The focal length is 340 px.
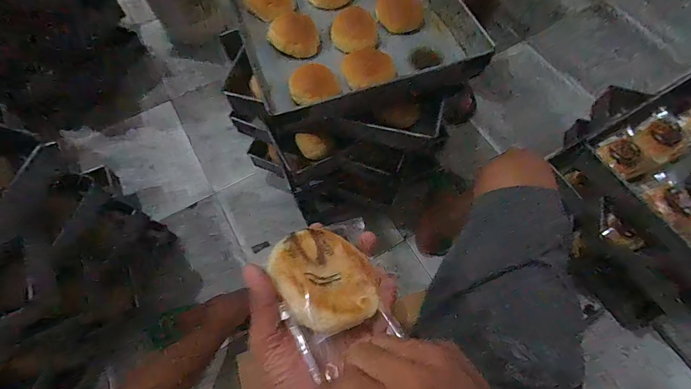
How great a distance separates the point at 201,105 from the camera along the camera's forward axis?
117.8cm

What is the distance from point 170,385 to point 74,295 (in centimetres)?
26.8

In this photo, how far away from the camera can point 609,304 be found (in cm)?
39.5

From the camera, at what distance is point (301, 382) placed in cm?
26.6

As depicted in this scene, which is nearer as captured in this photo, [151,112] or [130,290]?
[130,290]

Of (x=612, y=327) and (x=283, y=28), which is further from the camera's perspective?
(x=283, y=28)

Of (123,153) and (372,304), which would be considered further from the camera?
(123,153)

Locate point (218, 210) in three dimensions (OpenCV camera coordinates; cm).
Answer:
(-36.7, 4.5, 99.3)

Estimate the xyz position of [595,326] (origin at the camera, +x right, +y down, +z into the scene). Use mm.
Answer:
(300, 158, 413)

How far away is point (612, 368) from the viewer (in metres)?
0.405

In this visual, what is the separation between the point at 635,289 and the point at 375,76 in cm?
49.0

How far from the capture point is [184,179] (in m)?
1.040

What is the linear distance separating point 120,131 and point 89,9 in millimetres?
360

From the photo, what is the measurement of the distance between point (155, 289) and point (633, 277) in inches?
35.23

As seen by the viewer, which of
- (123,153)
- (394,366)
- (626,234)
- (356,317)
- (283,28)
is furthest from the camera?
(123,153)

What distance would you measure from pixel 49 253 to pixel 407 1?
2.686 ft

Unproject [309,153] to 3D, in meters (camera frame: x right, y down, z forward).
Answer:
(-0.076, -0.088, 0.735)

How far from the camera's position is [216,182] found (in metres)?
1.036

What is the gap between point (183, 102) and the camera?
3.865 feet

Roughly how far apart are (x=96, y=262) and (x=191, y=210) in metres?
0.303

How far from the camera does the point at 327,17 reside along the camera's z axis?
783mm

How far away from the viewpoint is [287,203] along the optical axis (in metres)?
0.993

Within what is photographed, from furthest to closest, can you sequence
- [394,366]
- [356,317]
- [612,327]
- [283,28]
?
[283,28]
[612,327]
[356,317]
[394,366]
